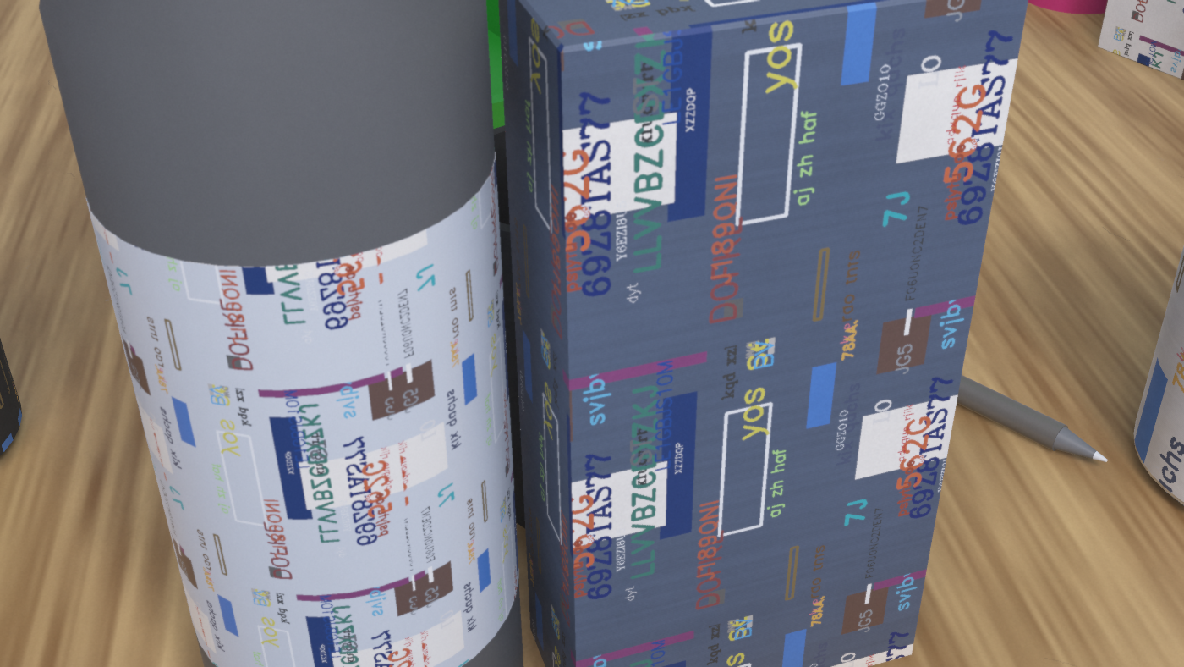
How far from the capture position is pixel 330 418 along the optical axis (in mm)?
247

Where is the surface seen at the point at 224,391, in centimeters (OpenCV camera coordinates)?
(-6.6, 1.0, 24.4)

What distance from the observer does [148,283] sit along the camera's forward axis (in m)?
0.237

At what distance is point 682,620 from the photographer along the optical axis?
1.035 feet

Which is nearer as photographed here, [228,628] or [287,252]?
[287,252]

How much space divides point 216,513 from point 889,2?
158 mm

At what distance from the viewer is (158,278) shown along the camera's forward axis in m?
0.234

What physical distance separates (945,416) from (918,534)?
1.39 inches

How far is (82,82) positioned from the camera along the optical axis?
219 millimetres

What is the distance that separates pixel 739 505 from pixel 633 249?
0.247ft

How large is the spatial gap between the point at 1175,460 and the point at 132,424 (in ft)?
1.040

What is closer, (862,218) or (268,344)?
(268,344)

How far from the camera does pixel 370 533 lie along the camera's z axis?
26.5 cm

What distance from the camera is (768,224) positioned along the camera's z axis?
0.856 ft

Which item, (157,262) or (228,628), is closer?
(157,262)

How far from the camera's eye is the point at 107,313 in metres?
0.488

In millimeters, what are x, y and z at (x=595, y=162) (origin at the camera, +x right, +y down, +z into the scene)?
(1, -30, 241)

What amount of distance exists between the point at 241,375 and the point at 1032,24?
566 millimetres

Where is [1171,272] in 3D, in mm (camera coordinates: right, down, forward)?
(214, -23, 504)

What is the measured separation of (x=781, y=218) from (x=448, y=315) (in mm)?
66

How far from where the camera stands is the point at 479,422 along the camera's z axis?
0.272m
